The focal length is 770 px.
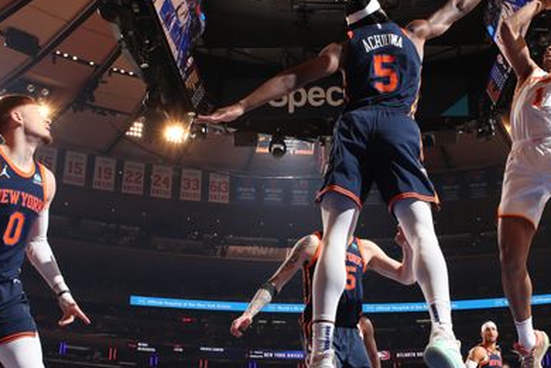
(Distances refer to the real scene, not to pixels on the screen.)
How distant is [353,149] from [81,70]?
18.6 metres

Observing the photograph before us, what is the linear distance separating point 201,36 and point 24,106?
23.8 ft

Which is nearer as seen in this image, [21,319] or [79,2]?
[21,319]

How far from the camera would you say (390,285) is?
41024mm

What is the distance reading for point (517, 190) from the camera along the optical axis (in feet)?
18.8

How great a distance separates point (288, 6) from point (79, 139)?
22.1 meters

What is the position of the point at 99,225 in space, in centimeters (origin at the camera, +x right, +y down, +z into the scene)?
(-856, 203, 3864)

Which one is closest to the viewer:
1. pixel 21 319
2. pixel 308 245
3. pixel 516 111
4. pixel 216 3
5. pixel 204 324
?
pixel 21 319

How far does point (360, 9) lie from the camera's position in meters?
5.24

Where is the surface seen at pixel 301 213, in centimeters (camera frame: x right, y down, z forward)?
(138, 149, 3969)

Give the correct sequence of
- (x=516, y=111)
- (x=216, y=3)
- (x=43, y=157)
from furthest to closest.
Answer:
(x=43, y=157) > (x=216, y=3) > (x=516, y=111)

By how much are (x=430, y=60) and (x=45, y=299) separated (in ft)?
97.5

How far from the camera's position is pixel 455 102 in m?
11.9

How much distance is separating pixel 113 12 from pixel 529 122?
6703 mm

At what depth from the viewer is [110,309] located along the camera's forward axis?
3956 centimetres

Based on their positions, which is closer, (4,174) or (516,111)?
(4,174)

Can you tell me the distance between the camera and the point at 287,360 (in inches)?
1567

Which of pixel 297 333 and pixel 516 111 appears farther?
pixel 297 333

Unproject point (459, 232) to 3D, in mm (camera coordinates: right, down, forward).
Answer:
(9364, 2478, 38369)

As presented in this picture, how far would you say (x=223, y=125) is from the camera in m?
12.3

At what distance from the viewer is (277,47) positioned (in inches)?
488

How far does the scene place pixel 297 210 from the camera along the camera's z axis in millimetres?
39646

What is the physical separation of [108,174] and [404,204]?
3172 centimetres
